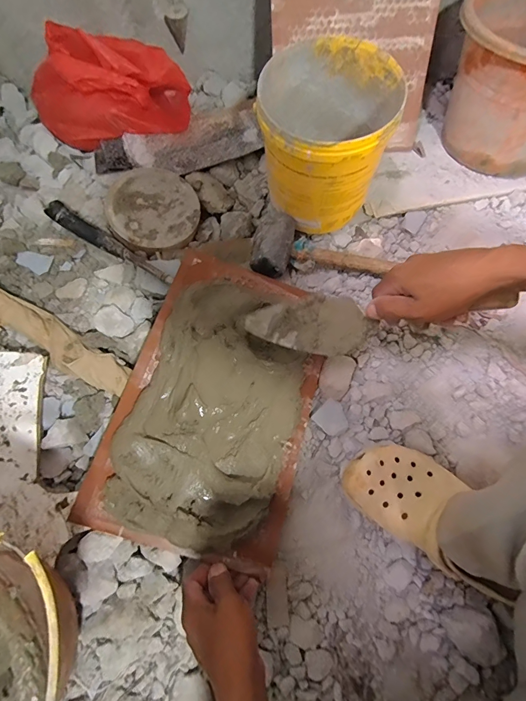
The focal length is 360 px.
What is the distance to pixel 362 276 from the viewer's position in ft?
1.998

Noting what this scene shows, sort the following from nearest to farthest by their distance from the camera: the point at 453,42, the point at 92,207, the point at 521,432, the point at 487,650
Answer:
the point at 487,650, the point at 521,432, the point at 92,207, the point at 453,42

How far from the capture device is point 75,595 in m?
0.424

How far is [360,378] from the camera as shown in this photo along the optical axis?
559 mm

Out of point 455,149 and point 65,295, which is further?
point 455,149

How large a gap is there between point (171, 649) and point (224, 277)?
49.1cm

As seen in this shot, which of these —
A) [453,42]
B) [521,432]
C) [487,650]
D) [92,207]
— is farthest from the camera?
[453,42]

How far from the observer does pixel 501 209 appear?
2.139ft

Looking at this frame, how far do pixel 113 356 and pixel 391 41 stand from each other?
2.153 feet

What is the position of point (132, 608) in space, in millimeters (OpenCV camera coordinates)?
(-159, 314, 443)

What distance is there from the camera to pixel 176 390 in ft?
1.583

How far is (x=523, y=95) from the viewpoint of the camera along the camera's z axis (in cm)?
52.8

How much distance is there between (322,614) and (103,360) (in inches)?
17.61

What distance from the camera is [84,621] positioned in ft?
1.436

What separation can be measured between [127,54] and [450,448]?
0.803 meters

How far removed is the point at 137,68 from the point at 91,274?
335 mm

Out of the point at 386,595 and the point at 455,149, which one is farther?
the point at 455,149

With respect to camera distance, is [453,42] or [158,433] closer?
[158,433]

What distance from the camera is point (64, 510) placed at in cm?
43.6

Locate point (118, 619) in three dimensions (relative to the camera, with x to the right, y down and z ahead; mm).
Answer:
(-174, 324, 437)

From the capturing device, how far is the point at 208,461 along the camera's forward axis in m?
0.465

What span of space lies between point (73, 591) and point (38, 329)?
334mm

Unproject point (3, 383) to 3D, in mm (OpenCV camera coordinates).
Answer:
(-335, 42, 469)
